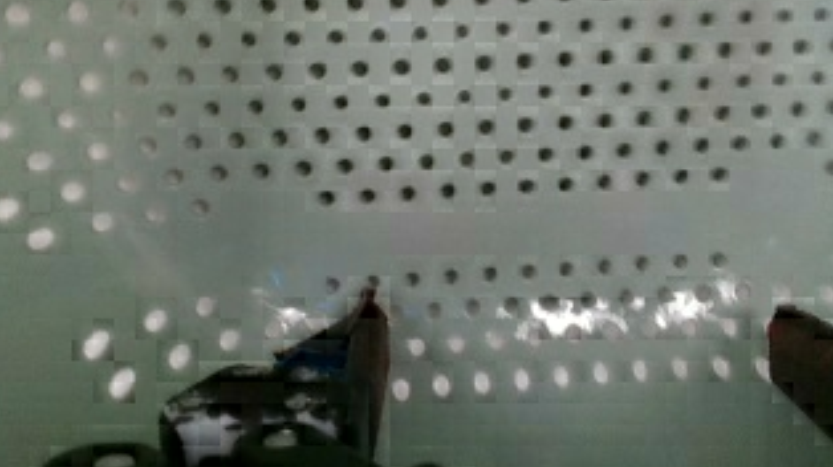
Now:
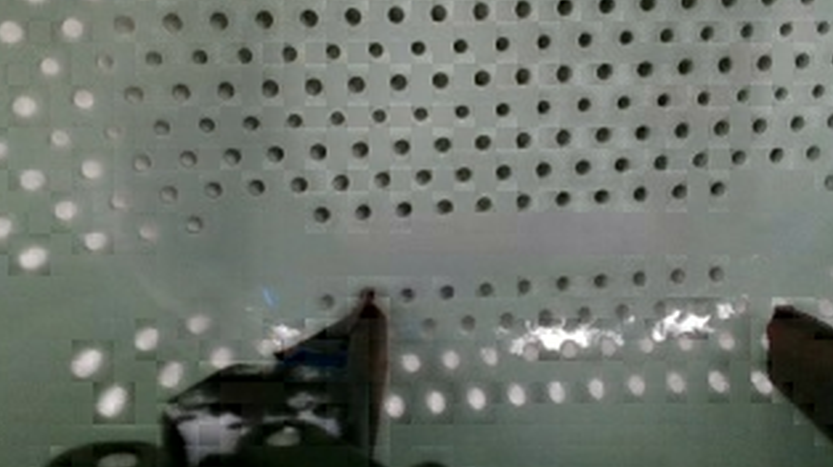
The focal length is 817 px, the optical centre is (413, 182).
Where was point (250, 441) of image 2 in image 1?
on the gripper
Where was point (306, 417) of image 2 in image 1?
on the gripper
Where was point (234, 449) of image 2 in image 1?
on the gripper
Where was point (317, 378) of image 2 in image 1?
on the gripper
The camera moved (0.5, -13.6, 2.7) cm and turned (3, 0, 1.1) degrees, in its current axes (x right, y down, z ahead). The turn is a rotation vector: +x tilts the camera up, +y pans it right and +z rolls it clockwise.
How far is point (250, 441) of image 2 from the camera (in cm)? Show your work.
Match in image 1: it moves with the camera, so can't triangulate
Depth by eye ≈ 10.5 cm
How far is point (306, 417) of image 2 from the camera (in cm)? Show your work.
Match in image 1: it moves with the camera, so can't triangulate
Depth by eye ≈ 10.7 cm
